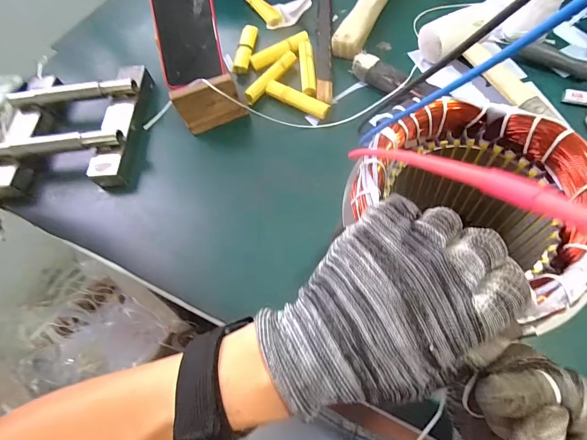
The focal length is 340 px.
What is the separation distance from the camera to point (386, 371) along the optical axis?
0.516ft

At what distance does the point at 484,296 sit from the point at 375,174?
8.9 cm

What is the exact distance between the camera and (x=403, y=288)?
5.93 inches

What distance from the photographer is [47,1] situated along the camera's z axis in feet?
2.25

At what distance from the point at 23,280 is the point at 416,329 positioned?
1.33 metres

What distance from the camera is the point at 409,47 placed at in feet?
1.58

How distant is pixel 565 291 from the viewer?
6.13 inches

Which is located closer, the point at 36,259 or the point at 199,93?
the point at 199,93

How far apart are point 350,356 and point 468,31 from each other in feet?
1.49

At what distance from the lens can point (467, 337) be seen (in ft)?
0.47

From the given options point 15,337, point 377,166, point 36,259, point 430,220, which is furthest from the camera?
point 36,259

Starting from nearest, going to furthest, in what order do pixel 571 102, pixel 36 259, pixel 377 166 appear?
pixel 377 166
pixel 571 102
pixel 36 259

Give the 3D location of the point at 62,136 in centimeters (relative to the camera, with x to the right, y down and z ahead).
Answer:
(-33.6, -12.4, 51.6)

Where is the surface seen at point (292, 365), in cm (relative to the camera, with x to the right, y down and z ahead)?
(0.0, 7.2, 17.2)

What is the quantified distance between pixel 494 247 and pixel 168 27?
49.6 cm

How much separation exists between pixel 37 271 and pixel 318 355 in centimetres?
132.1

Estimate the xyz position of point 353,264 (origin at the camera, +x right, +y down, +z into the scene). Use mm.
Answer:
(31, 22, 167)

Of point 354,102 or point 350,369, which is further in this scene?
point 354,102

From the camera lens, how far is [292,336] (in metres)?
0.18

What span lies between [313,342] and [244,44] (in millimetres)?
491

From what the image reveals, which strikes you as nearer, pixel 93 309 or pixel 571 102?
pixel 571 102

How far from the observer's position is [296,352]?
17.4cm

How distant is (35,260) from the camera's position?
1.16m
